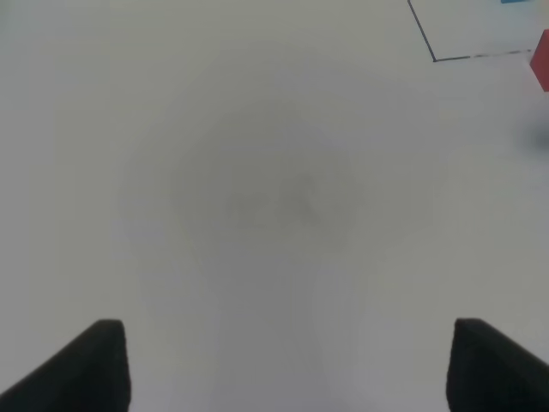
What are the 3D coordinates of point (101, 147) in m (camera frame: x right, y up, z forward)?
(-0.153, 0.050, 0.468)

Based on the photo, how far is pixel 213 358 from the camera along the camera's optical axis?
354 mm

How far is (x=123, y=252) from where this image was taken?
1.325ft

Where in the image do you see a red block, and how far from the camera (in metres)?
[542,57], 0.488 metres

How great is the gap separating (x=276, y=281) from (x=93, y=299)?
133mm

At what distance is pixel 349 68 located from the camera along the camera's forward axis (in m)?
0.52

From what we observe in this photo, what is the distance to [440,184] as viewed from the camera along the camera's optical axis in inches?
17.00

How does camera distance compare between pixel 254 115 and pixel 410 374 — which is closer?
pixel 410 374

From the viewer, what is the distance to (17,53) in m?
0.55

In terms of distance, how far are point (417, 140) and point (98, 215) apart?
0.914ft

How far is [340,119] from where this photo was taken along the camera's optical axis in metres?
0.48

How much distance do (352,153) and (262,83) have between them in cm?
12.1

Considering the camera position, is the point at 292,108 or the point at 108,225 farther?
the point at 292,108

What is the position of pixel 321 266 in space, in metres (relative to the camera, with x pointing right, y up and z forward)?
(0.036, -0.047, 0.392)

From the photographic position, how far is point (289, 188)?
1.426ft

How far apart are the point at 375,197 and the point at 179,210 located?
160 mm

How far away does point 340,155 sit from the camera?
1.486 ft
